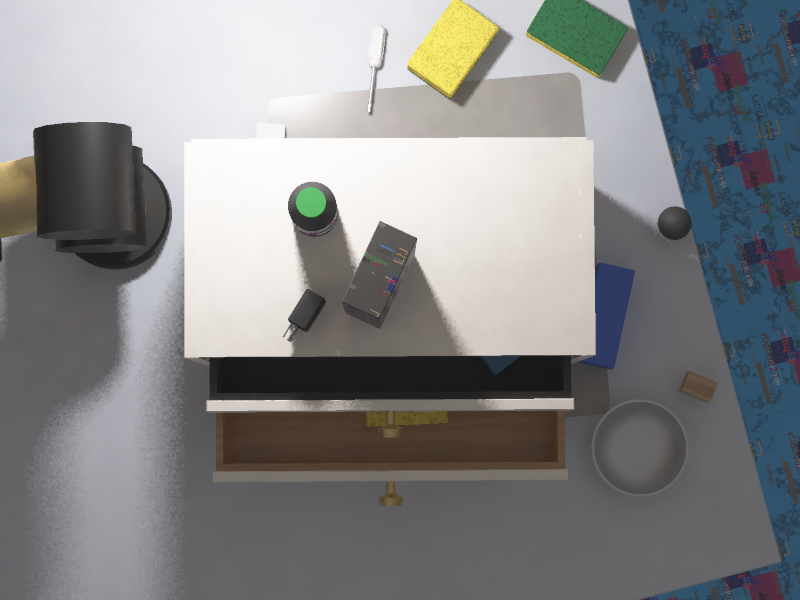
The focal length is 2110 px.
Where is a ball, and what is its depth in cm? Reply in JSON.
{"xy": [674, 223], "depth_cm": 246.5}
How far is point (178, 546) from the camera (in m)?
2.477
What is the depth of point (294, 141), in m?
2.232
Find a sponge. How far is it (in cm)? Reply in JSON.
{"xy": [452, 48], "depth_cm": 247.8}
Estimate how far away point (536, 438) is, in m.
2.383
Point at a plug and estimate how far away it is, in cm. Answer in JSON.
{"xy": [305, 313], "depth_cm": 218.4}
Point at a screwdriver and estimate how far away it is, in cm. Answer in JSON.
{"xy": [375, 55], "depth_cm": 249.7}
